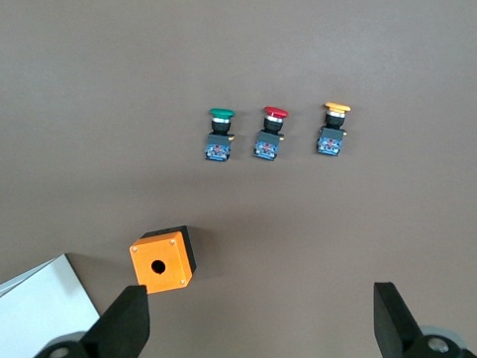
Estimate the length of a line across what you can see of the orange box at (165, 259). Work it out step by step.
Actual size ≈ 8.7 cm
Opposite edges: (134, 267), (192, 254)
Apparent size = sqrt((192 - 134)^2 + (267 - 254)^2) = 59 px
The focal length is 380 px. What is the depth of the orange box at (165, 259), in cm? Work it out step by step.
Depth = focal length * actual size / apparent size = 380 * 8.7 / 59 = 56.0 cm
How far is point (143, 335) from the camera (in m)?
0.145
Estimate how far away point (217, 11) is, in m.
0.584
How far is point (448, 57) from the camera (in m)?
0.591
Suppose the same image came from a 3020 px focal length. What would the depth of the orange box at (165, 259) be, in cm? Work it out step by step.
Depth = focal length * actual size / apparent size = 3020 * 8.7 / 59 = 445.3 cm
